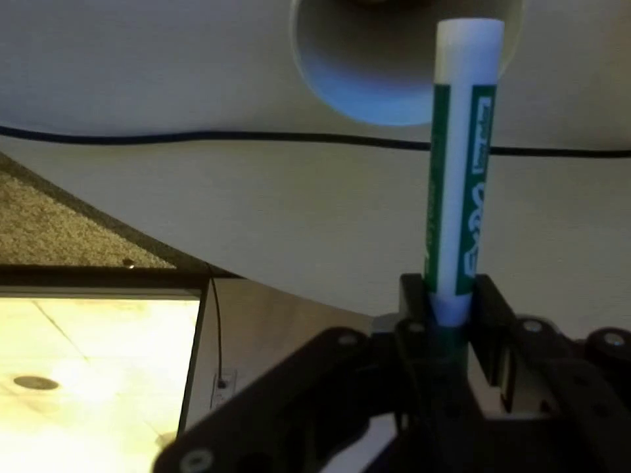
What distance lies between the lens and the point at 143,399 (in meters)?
3.03

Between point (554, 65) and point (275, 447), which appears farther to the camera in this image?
point (554, 65)

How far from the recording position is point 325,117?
1.093ft

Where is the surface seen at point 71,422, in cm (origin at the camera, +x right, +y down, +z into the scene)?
(-164.3, 126.6, 343.5)

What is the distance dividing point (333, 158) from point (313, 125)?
3.6 centimetres

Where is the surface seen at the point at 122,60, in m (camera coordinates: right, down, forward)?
(-0.115, -0.106, 0.303)

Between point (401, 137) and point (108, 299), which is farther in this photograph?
point (108, 299)

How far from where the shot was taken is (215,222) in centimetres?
43.7

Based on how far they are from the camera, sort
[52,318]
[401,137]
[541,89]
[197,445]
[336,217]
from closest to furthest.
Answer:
[197,445] < [541,89] < [401,137] < [336,217] < [52,318]

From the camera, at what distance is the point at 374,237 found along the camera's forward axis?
0.45 metres

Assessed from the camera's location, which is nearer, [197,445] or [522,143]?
[197,445]

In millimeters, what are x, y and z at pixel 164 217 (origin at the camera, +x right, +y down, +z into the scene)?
(-130, -16, 433)

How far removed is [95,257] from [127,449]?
2.56 meters

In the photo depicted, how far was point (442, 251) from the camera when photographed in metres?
0.14

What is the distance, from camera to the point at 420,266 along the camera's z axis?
0.49 m

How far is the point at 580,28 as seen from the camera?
271mm

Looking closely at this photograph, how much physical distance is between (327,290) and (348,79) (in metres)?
0.36

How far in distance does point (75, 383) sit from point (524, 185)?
294.9 cm

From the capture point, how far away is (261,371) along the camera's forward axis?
5.454ft

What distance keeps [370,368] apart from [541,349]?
0.04 m

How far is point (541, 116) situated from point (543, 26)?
2.77 inches

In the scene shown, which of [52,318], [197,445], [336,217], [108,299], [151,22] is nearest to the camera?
[197,445]

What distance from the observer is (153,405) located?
3132mm
